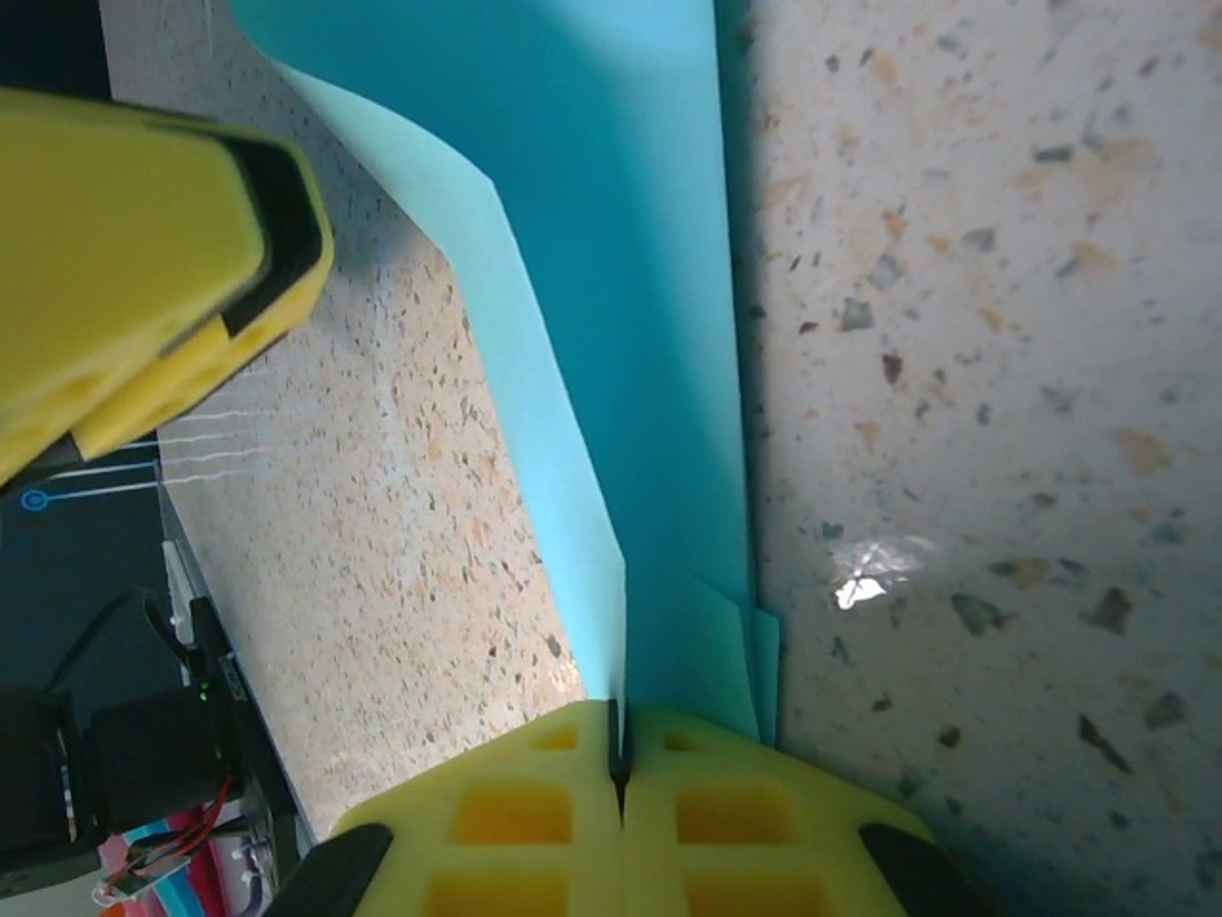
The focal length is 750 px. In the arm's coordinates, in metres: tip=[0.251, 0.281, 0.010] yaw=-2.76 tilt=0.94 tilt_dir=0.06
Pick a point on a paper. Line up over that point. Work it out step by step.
Paper: pixel (545, 132)
Where the gripper would land: (663, 726)
Offset right in the image ≈ -0.011 m
Offset up in the image ≈ 0.073 m
Image right, in the arm's axes = (cos(yaw), sin(yaw)) = (cos(-2.76), sin(-2.76)) = (-0.928, -0.372)
Image up, in the arm's axes = (-sin(yaw), cos(yaw)) = (0.372, -0.928)
Move = offset right × image right + offset up × image up = -0.011 × (-0.928, -0.372) + 0.073 × (0.372, -0.928) = (0.037, -0.064) m
Goal = tip + move = (0.251, 0.281) + (0.037, -0.064) = (0.288, 0.217) m
Distance to move = √(0.037² + (-0.064)²) = 0.074 m
Lined up before moving (within 0.02 m)? 0.074 ≥ 0.02, so no
